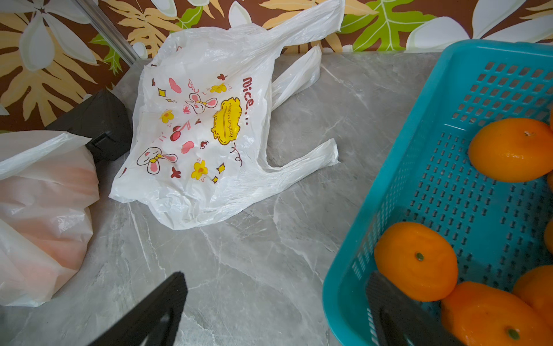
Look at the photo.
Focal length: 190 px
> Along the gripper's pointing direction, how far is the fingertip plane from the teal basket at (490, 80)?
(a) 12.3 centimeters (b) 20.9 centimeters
b
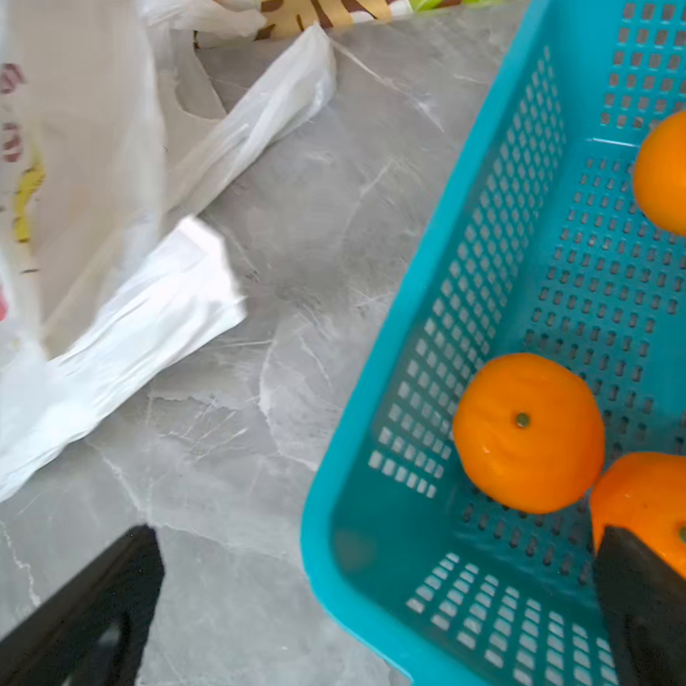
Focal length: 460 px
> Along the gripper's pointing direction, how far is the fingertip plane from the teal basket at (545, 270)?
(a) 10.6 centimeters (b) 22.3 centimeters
b
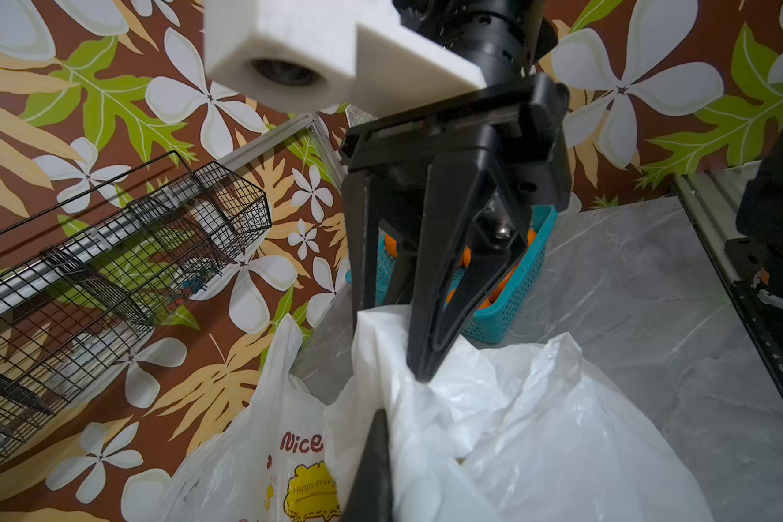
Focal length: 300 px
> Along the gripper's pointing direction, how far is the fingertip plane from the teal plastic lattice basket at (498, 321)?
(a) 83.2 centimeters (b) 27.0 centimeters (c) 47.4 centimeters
b
